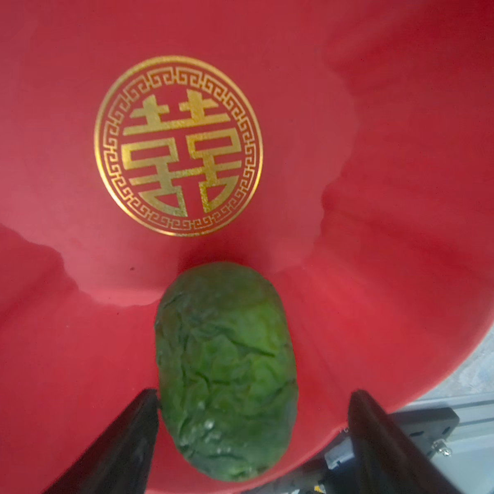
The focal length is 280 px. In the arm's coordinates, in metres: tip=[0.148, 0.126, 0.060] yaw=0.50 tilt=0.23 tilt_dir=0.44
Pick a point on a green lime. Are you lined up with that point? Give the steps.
Green lime: at (225, 368)
Spot straight below the gripper: (259, 405)
Gap right in the image: about -0.010 m
Gap up in the image: about 0.017 m
Image right, in the arm's axes = (cos(yaw), sin(yaw)) = (cos(0.50), sin(0.50)) = (0.878, 0.479)
Image up, in the arm's axes = (-sin(yaw), cos(yaw)) = (-0.479, 0.878)
Move = gap right * image right + gap up * image up = -0.010 * (0.878, 0.479) + 0.017 * (-0.479, 0.878) = (-0.017, 0.010) m
Target = tip + move = (0.148, 0.126) + (-0.017, 0.010) = (0.131, 0.136) m
Length of the move = sqrt((-0.017)^2 + 0.010^2) = 0.01972 m
Lined up (within 0.02 m)? 0.01972 < 0.02, so yes
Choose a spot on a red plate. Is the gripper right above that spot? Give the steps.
Red plate: at (7, 299)
Spot straight below the gripper: (259, 405)
Gap right in the image: about -0.089 m
Gap up in the image: about 0.023 m
Image right, in the arm's axes = (cos(yaw), sin(yaw)) = (cos(0.50), sin(0.50)) = (0.878, 0.479)
Image up, in the arm's axes = (-sin(yaw), cos(yaw)) = (-0.479, 0.878)
Move = gap right * image right + gap up * image up = -0.089 * (0.878, 0.479) + 0.023 * (-0.479, 0.878) = (-0.089, -0.022) m
Target = tip + move = (0.148, 0.126) + (-0.089, -0.022) = (0.059, 0.104) m
Length of the move = sqrt((-0.089)^2 + (-0.022)^2) = 0.092 m
Lined up (within 0.02 m)? 0.092 >= 0.02, so no
